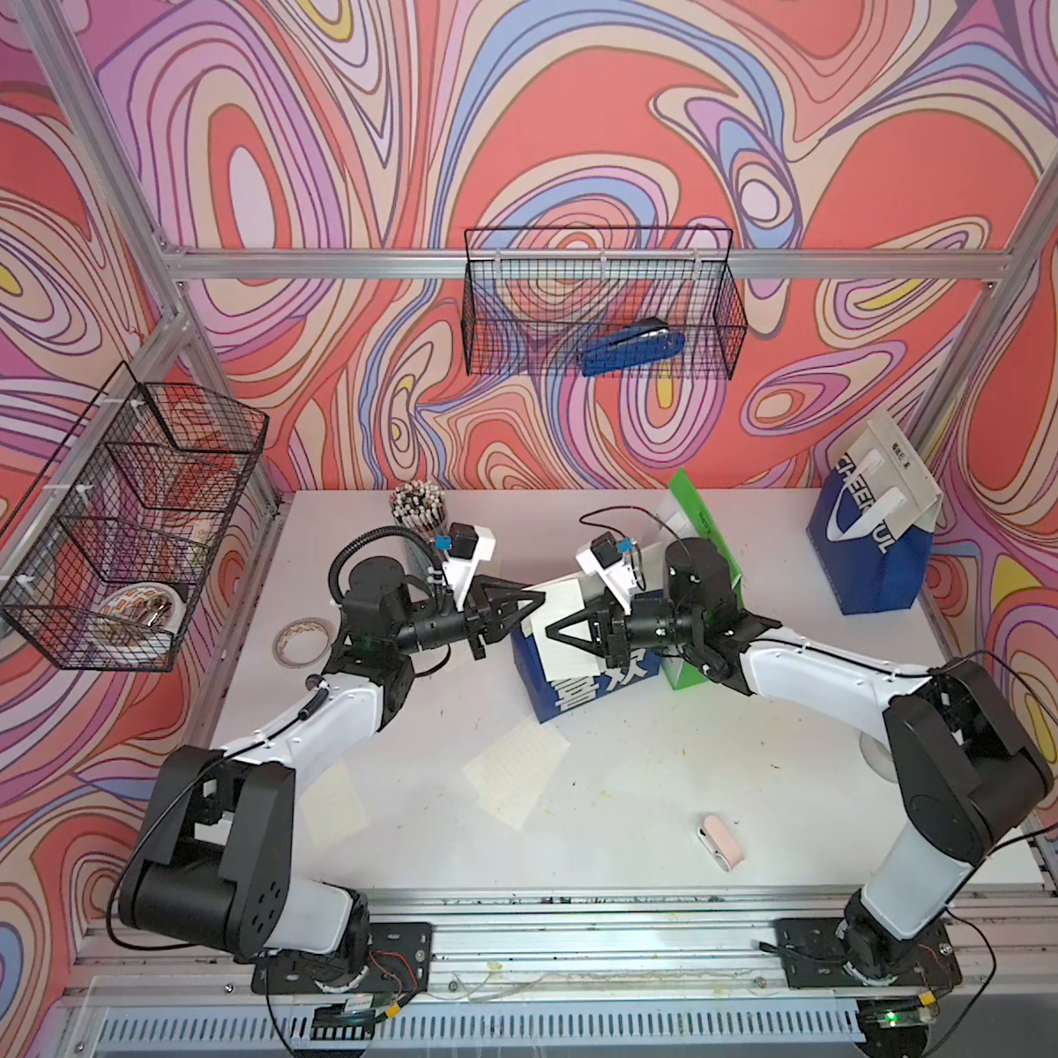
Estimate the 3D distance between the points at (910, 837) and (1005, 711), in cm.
13.7
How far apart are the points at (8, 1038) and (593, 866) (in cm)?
63.8
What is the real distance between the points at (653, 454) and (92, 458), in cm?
86.0
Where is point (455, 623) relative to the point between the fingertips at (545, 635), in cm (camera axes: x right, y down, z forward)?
-10.0, -2.2, -7.2
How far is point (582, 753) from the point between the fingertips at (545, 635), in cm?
22.0
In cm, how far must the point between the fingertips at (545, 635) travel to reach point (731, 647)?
23.2
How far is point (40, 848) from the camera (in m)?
0.703
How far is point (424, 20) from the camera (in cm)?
72.8
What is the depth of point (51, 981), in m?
0.716
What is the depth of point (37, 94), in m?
0.716
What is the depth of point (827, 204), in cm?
87.2
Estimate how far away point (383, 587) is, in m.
0.656
